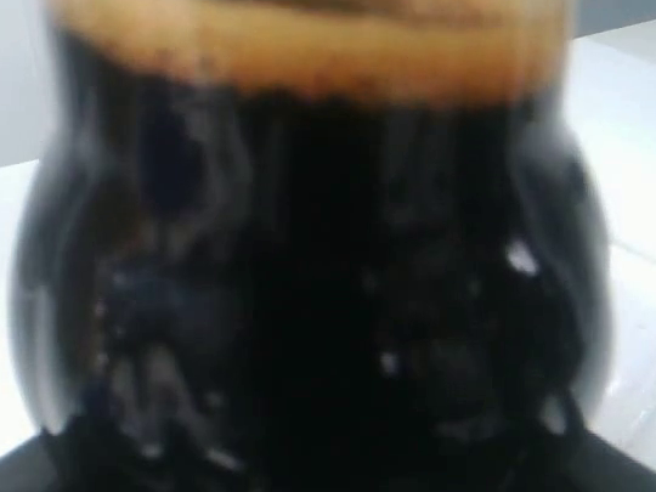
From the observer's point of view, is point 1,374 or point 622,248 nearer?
point 1,374

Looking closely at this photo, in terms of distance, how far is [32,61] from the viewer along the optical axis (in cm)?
47.2

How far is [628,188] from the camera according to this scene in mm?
522

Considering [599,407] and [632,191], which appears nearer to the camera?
[599,407]

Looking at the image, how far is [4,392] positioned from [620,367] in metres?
0.345

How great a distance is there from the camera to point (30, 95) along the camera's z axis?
18.98 inches

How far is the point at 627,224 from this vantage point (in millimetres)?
479

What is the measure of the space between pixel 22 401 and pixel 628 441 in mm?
316

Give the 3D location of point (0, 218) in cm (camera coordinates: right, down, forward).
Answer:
(-24.0, -2.1, 43.4)

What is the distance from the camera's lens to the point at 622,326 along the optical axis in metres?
0.386

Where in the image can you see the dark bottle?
[311,298]

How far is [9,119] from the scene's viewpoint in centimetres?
48.4

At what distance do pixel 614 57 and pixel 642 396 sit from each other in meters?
0.585

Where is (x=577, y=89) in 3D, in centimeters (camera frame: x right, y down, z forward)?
(28.5, -18.0, 69.7)

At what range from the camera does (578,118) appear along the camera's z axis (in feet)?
2.076

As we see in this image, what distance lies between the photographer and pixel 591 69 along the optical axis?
750mm

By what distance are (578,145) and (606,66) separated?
247 mm

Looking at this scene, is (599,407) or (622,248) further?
(622,248)
